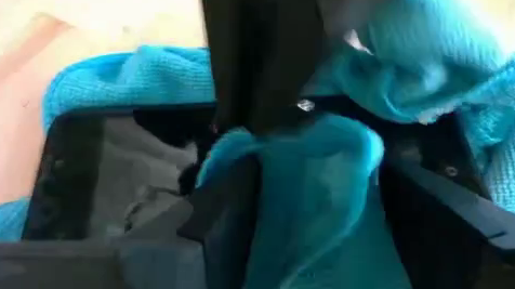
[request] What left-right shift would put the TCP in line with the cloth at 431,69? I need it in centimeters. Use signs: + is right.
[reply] 2.8
